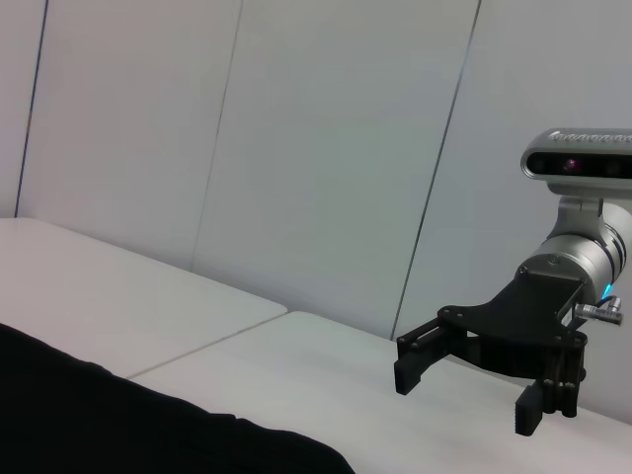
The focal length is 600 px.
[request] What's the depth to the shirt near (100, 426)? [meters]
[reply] It's about 0.50 m away.
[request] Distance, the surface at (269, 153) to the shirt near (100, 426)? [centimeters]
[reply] I get 59 cm.
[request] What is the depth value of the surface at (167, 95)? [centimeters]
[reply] Approximately 105 cm.
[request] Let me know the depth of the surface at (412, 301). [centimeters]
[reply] About 95 cm from the camera.
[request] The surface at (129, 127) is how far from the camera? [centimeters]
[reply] 108 cm from the camera.
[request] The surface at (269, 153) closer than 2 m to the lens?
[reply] yes
